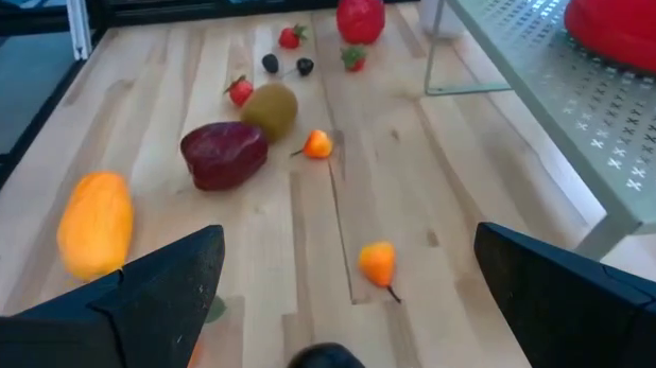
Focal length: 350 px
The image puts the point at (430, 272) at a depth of 298 mm.
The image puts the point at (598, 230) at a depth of 192 mm.
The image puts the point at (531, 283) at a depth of 83 mm.
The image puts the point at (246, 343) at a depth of 264 mm.
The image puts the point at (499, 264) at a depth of 96 mm.
